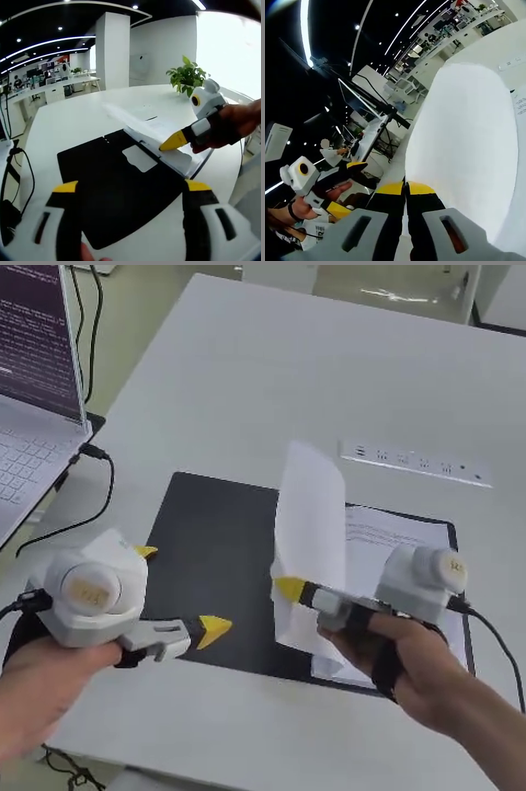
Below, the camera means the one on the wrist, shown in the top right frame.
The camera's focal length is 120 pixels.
Depth to the page near [470, 141], please. Answer in a sentence.
Along the camera's viewing axis, the page near [470, 141] is 0.6 feet out.
Depth to the surface at [407, 107], please. Answer in a sentence.
Along the camera's viewing axis, the surface at [407, 107] is 12.7 feet out.
Depth to the surface at [403, 106], please. Answer in a sentence.
Along the camera's viewing axis, the surface at [403, 106] is 13.0 feet out.
Depth to the surface at [467, 65], please. Answer in a sentence.
Along the camera's viewing axis, the surface at [467, 65] is 1.3 feet out.
Depth to the surface at [467, 54], please. Answer in a sentence.
Along the camera's viewing axis, the surface at [467, 54] is 1.6 feet out.
